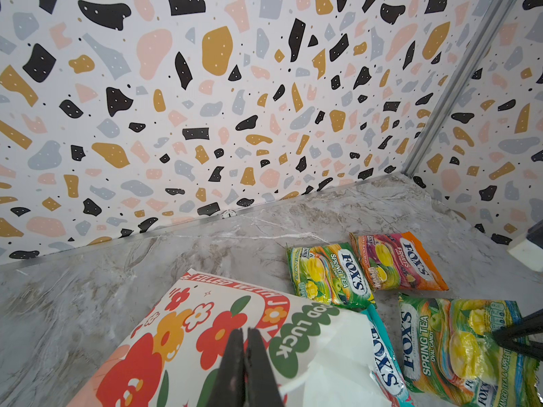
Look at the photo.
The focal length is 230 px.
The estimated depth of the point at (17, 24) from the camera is 10.4 inches.
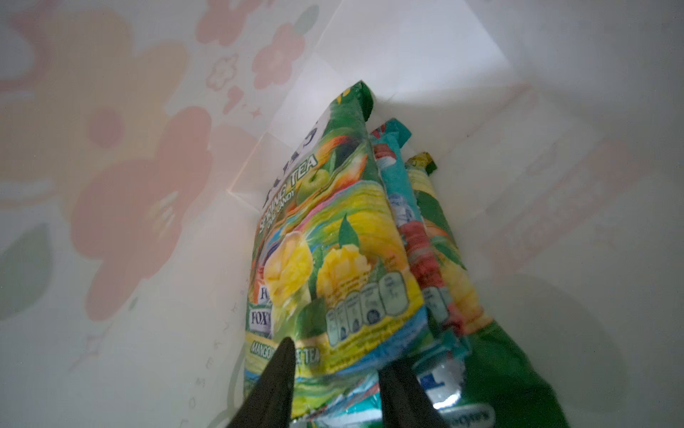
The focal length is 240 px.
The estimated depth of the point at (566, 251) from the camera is 4.6 inches.
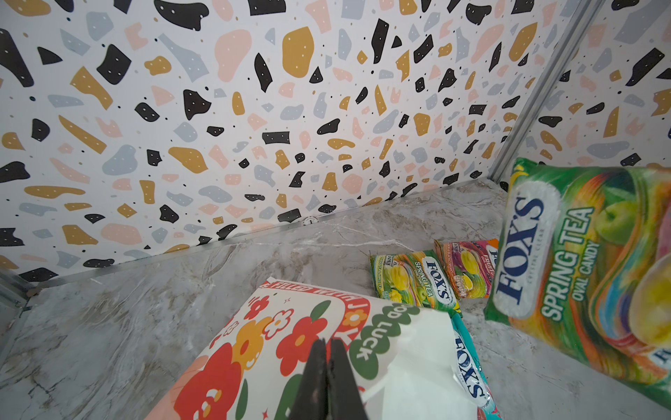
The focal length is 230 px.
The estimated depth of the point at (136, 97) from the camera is 13.4 inches.
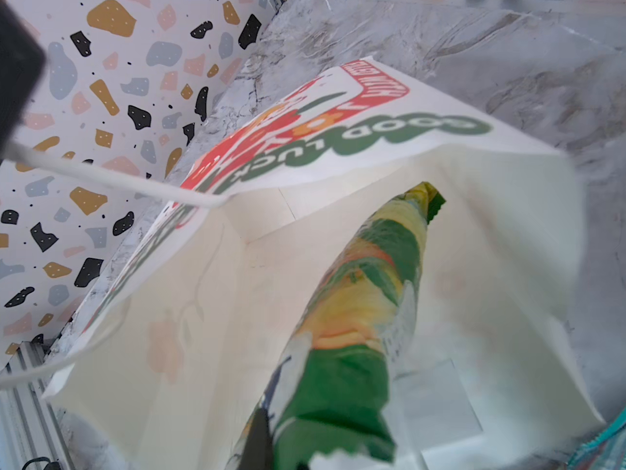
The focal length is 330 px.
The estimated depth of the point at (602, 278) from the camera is 10.7 inches.
